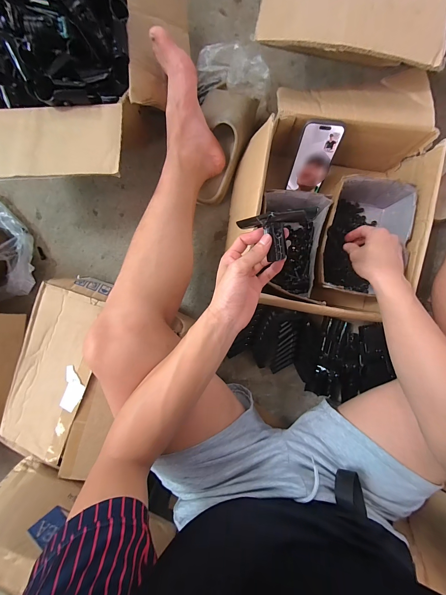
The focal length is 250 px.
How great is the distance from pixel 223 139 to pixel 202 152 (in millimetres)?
77

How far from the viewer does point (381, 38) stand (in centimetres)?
38.9

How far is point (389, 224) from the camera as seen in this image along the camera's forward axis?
1.705 ft

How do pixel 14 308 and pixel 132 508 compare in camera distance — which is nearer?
pixel 132 508

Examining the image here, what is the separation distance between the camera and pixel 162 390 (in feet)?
1.057

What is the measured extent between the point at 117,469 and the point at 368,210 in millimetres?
640

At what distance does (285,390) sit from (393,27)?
675 mm

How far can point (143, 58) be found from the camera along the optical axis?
0.438 m

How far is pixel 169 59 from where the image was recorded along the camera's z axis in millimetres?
403

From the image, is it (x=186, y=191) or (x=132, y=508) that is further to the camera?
(x=186, y=191)

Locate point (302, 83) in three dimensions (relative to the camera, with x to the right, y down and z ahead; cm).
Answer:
(17.7, -47.4, 55.7)

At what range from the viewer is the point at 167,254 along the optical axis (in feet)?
1.374

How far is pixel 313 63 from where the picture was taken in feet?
1.794

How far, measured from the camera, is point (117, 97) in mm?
432

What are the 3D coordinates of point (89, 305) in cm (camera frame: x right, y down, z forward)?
(-23.6, 1.4, 44.2)

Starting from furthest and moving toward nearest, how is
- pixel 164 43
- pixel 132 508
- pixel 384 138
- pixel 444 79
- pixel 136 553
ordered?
pixel 444 79
pixel 384 138
pixel 164 43
pixel 132 508
pixel 136 553

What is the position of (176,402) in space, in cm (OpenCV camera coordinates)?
(-6.0, 13.5, 32.1)

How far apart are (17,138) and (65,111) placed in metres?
0.089

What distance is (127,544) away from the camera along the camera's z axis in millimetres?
226

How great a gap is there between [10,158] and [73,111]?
126 mm

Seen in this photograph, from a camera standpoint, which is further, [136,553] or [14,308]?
[14,308]

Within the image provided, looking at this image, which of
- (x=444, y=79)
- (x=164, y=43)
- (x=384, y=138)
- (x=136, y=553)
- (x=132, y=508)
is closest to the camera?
(x=136, y=553)

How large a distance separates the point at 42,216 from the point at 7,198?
0.085 m
